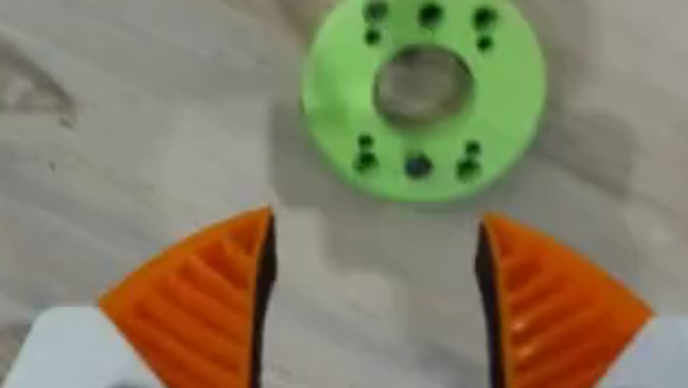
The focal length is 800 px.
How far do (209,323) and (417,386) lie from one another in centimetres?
24.5

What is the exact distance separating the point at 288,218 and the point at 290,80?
5.9 centimetres

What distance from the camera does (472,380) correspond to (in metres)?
0.361

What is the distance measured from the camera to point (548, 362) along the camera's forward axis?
0.124 metres

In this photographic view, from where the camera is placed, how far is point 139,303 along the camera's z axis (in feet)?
0.448

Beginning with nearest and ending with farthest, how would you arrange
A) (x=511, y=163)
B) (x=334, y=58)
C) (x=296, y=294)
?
(x=334, y=58) → (x=511, y=163) → (x=296, y=294)

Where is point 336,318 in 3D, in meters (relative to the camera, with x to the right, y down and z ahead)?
(-0.003, 0.055, 0.352)

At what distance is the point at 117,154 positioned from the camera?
327mm

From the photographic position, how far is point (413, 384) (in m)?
0.362

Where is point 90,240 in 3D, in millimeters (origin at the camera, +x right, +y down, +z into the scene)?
(-107, 19, 341)

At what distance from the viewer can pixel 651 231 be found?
0.327 metres

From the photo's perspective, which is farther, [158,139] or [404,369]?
[404,369]

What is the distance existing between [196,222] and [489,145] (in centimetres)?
12.6

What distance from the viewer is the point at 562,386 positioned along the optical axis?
120 mm

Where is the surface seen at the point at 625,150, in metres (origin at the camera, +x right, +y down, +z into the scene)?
(0.111, -0.017, 0.315)

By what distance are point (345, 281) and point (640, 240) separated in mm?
124

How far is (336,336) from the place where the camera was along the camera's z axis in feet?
1.164

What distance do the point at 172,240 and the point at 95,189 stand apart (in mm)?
38

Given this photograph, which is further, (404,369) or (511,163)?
(404,369)

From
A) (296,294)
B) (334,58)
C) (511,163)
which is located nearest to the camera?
(334,58)

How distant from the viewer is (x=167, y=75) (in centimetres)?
31.3

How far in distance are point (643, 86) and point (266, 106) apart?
0.478 feet

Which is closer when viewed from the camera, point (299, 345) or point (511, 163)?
point (511, 163)
